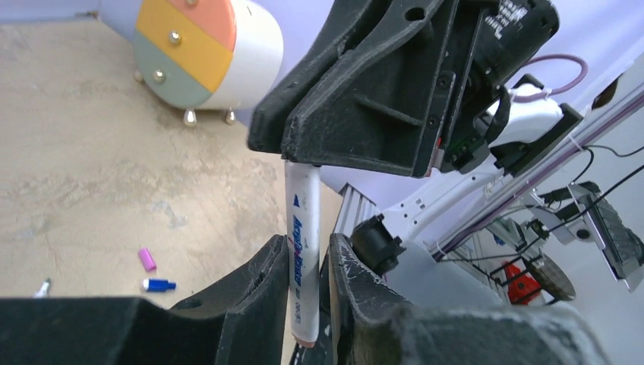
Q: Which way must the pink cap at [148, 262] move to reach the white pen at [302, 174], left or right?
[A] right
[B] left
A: A
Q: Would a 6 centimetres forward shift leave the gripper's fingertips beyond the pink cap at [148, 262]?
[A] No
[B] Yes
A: A
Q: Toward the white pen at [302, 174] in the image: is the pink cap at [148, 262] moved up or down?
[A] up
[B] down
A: A
